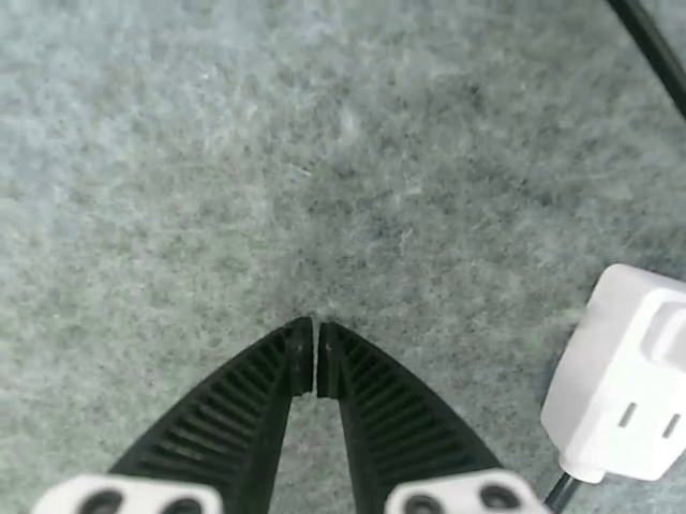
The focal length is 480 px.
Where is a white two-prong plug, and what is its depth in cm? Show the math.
Position in the image: (613, 417)
Edges: (613, 266), (613, 473)
Size in pixels = 473 - 266 = 207 px
Actual size: about 5.1 cm
Depth = focal length * actual size / size in pixels = 480 * 5.1 / 207 = 11.8 cm
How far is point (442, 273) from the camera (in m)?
0.124
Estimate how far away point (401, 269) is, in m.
0.123
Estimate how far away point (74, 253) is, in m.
0.118
